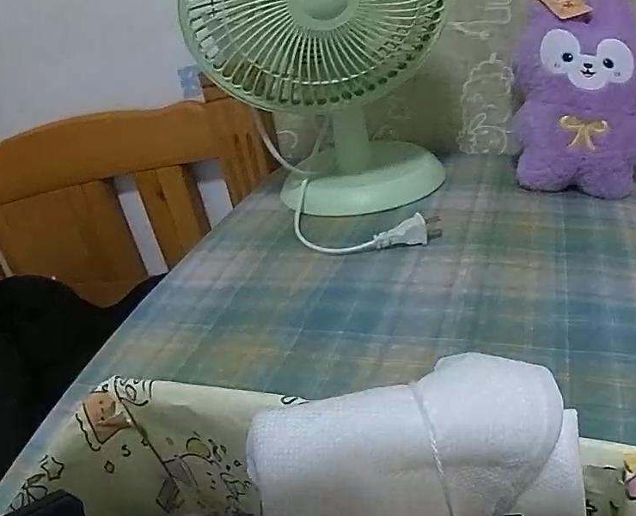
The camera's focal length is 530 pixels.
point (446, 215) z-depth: 18.6in
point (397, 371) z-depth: 12.0in
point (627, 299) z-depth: 12.8in
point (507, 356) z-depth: 11.7in
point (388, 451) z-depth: 3.5in
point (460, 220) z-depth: 18.1in
